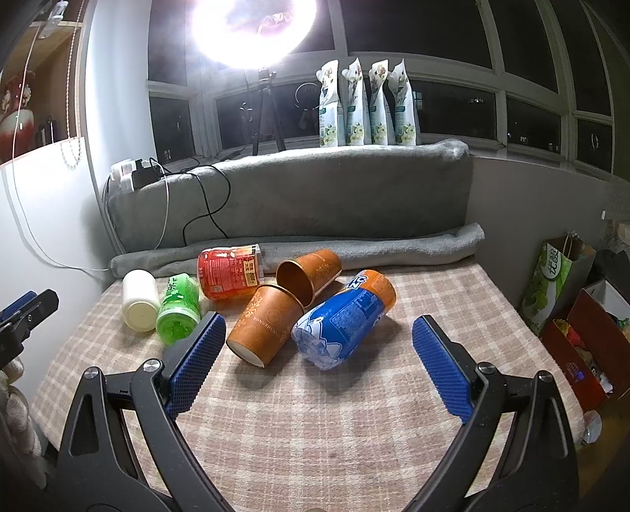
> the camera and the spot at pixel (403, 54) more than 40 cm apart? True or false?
true
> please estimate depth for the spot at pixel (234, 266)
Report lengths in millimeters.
approx. 345 mm
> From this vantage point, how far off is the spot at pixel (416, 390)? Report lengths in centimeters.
approx. 20.2 cm
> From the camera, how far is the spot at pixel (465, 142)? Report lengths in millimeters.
approx. 1031 mm
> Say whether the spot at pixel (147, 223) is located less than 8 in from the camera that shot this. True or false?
false
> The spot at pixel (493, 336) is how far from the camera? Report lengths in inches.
approx. 9.3 in
